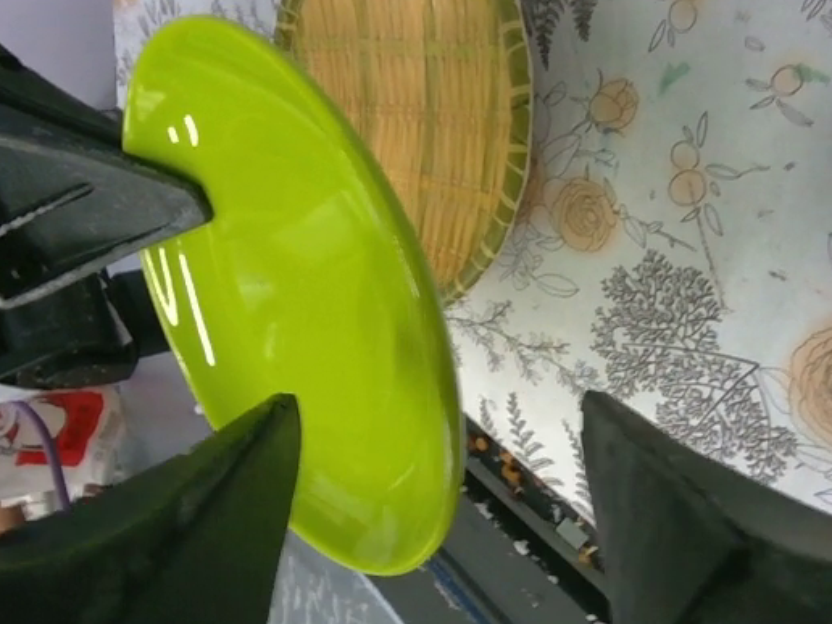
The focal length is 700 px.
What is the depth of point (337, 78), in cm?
33.1
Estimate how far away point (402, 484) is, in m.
0.17
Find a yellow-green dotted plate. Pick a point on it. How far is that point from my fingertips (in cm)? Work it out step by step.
Where the fingertips would meet: at (440, 405), depth ≈ 14.9 cm
Yellow-green dotted plate: at (292, 286), depth ≈ 19.9 cm
Forward = object depth − fingertip depth = 19.9 − 14.9 = 5.0 cm
Right of the fingertips ≈ -4.2 cm
Down from the fingertips ≈ -2.8 cm
Distance = √(forward² + right² + down²) = √(5.0² + (-4.2)² + (-2.8)²) = 7.1 cm
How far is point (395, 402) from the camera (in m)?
0.17
